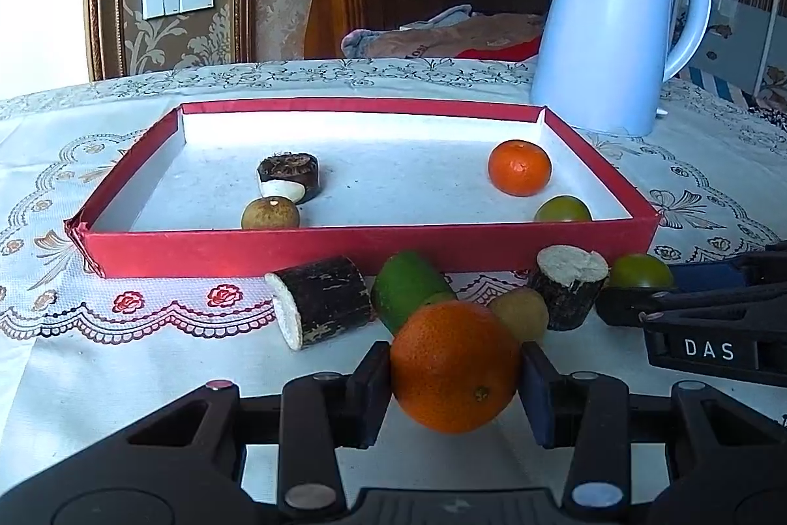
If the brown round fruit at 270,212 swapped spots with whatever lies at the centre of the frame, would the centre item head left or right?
left
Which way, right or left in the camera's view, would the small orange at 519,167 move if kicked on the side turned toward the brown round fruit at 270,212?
right
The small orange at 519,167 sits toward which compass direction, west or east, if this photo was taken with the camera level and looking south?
west
